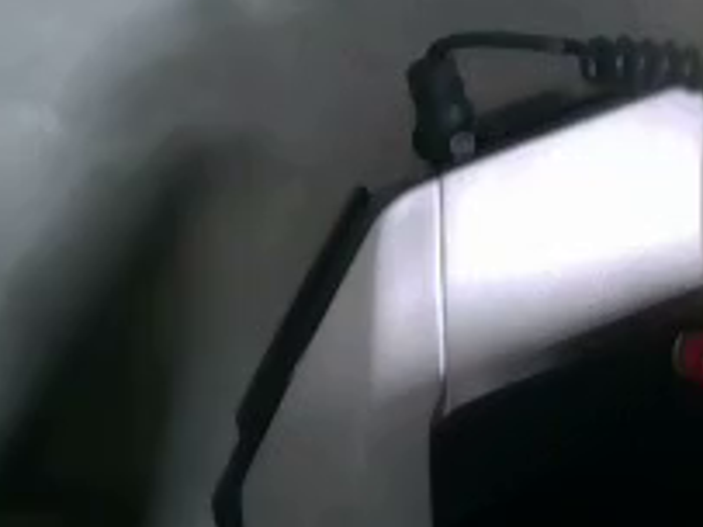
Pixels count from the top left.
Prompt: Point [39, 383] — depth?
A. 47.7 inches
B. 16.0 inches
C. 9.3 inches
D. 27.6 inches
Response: D

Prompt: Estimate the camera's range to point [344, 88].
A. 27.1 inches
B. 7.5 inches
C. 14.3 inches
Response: A

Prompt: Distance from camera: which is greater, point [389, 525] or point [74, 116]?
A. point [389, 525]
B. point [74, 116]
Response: B

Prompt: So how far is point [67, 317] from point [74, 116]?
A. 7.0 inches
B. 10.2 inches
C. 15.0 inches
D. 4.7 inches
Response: D

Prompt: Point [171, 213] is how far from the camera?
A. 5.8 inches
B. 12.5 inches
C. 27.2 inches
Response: C

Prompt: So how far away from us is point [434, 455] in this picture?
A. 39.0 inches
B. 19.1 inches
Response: B

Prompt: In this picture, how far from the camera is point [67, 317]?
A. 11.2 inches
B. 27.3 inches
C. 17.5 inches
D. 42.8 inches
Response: B

